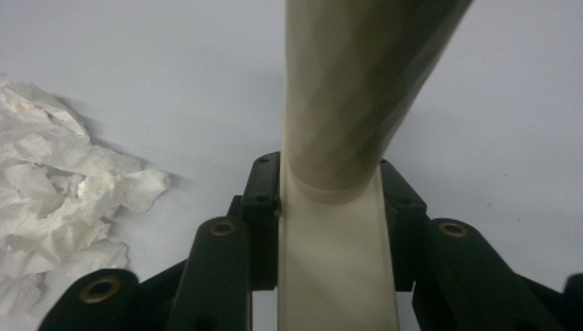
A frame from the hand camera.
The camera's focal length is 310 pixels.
Query: Camera distance of the point at column 525, row 120?
Result: About 19.1 centimeters.
Query: Which is nearer to the camera, would you say: the point at column 126, row 244 or the point at column 106, row 284?
Result: The point at column 106, row 284.
Query: From this vantage point, how far off is the brush handle at column 335, row 229?
Result: About 8.0 centimeters.
Query: Of the two, the point at column 551, row 49 and the point at column 32, row 271, which one is farther back?
Result: The point at column 551, row 49.
